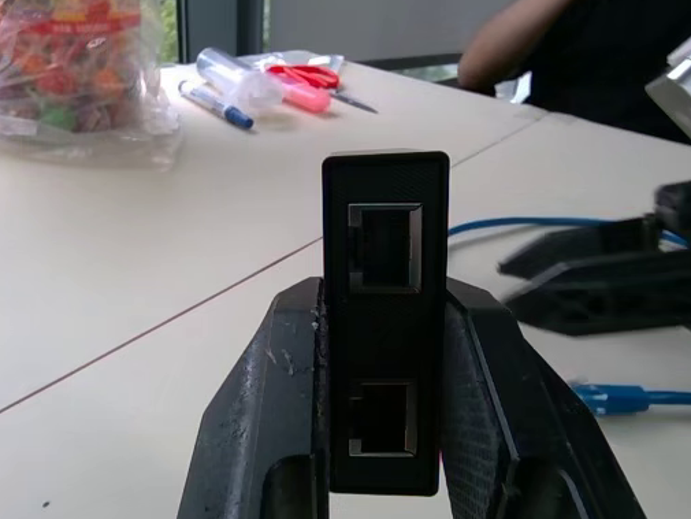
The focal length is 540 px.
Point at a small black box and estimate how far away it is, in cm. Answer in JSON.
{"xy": [386, 319], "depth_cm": 8.4}
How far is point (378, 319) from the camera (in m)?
0.084
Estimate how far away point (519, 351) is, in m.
0.070
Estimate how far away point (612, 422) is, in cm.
19.1
